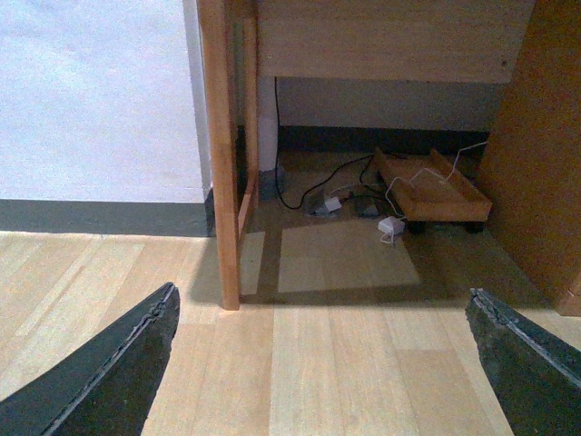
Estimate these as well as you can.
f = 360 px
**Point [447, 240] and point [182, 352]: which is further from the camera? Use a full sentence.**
Of point [447, 240] and point [182, 352], the one with the larger depth is point [447, 240].

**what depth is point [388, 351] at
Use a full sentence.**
The distance between the camera and point [388, 351] comes out to 27.4 in.

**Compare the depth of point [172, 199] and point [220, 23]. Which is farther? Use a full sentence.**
Between point [172, 199] and point [220, 23], the more distant from the lens is point [172, 199].

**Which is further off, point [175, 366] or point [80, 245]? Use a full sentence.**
Comparing point [175, 366] with point [80, 245], the object at greater depth is point [80, 245].

